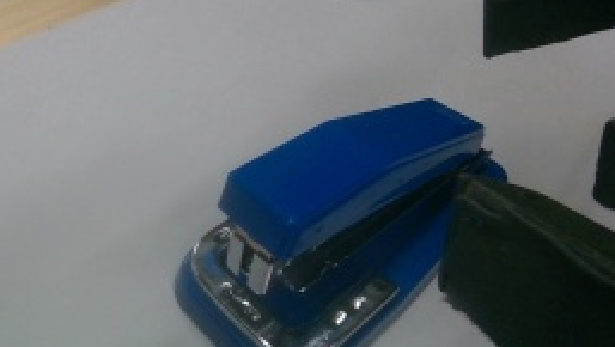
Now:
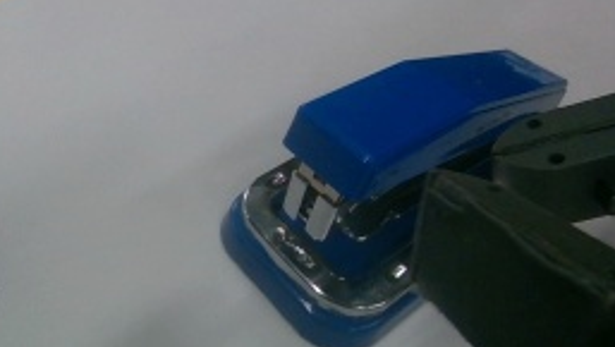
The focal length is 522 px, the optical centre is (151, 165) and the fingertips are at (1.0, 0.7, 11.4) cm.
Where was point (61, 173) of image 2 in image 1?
[19, 237]
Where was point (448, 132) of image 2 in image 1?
[368, 187]
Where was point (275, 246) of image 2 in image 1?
[223, 301]
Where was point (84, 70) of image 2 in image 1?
[44, 133]
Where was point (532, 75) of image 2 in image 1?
[450, 123]
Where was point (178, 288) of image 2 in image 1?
[133, 345]
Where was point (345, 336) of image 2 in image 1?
out of view
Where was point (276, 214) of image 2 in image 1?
[223, 269]
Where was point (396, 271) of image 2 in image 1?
[336, 318]
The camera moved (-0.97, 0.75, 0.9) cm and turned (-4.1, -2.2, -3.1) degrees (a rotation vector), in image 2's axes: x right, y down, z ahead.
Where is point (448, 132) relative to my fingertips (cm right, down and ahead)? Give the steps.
In image 1: (368, 187)
Lens distortion: small
Without the rotation = (368, 187) rotated by (4.1, 2.2, 3.1) degrees = (391, 162)
Shift in x = 391 - 448 = -57 px
Pixels from centre = 391 - 151 = 240 px
Depth = (focal length × move right - pixels from centre × move ahead) / shift = (522 × (-0.97) - 240 × 0.9) / (-57) = (-506.34 - 216) / (-57) = -722.34 / (-57) = 12.7 cm
Right of the camera = (x - centre x) × depth / focal length = (448 - 151) × 12.7 / 522 = 7.2 cm
Down from the camera = (y - centre y) × depth / focal length = (132 - 165) × 12.7 / 522 = -0.8 cm
Offset = (right, down, depth) - fingertips = (7.2, -0.8, 12.7) - (1.0, 0.7, 11.4) = (6.2, -1.5, 1.3) cm
Would the fingertips close on that exact spot? no
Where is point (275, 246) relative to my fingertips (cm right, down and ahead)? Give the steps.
In image 1: (223, 301)
Lens distortion: small
Without the rotation = (223, 301) rotated by (4.1, 2.2, 3.1) degrees = (236, 267)
Shift in x = 236 - 275 = -39 px
Pixels from centre = 236 - 151 = 85 px
Depth = (focal length × move right - pixels from centre × move ahead) / shift = (522 × (-0.97) - 85 × 0.9) / (-39) = (-506.34 - 76.5) / (-39) = -582.84 / (-39) = 14.9 cm
Right of the camera = (x - centre x) × depth / focal length = (275 - 151) × 14.9 / 522 = 3.5 cm
Down from the camera = (y - centre y) × depth / focal length = (246 - 165) × 14.9 / 522 = 2.3 cm
Offset = (right, down, depth) - fingertips = (3.5, 2.3, 14.9) - (1.0, 0.7, 11.4) = (2.5, 1.6, 3.5) cm
Would the fingertips close on that exact spot? no
